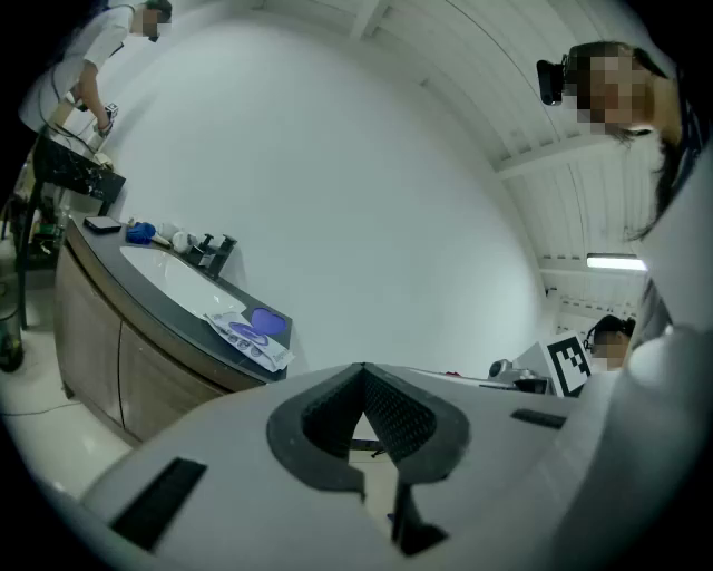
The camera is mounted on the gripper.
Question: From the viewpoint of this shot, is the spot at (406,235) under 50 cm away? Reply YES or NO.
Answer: NO

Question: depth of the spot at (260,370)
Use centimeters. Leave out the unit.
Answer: 30.6

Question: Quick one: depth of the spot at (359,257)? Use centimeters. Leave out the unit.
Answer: 84.7

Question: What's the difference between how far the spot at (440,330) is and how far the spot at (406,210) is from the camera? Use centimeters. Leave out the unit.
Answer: 19.2

